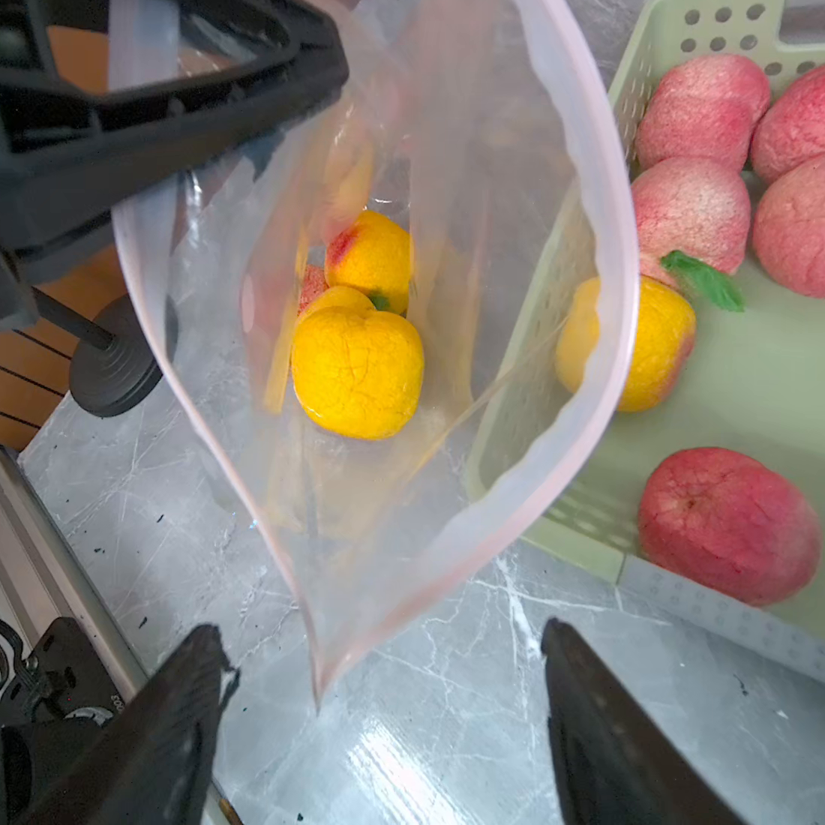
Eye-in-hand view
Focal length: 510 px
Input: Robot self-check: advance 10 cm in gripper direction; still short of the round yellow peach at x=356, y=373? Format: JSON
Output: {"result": true}
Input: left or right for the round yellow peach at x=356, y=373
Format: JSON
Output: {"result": "left"}
